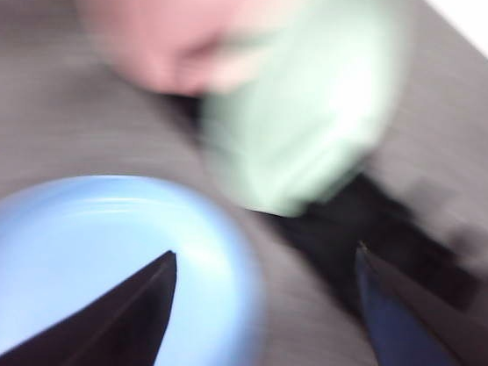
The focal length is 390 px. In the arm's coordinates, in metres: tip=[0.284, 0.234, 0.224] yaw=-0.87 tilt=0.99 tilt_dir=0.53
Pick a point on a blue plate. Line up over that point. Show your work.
Blue plate: pixel (93, 249)
Going straight down, the gripper lands at: (189, 359)
Error right in the picture ≈ -0.079 m
Error up in the picture ≈ 0.067 m
Picture right, in the arm's axes = (cos(yaw), sin(yaw)) = (cos(-0.87), sin(-0.87)) = (0.645, -0.764)
Picture up, in the arm's axes = (-sin(yaw), cos(yaw)) = (0.764, 0.645)
Move = error right × picture right + error up × picture up = -0.079 × (0.645, -0.764) + 0.067 × (0.764, 0.645) = (0.000, 0.104) m
New position = tip + move = (0.284, 0.234) + (0.000, 0.104) = (0.284, 0.338) m
Length of the move = √(0.000² + 0.104²) = 0.104 m
Lined up before moving (within 0.02 m)? 0.104 ≥ 0.02, so no
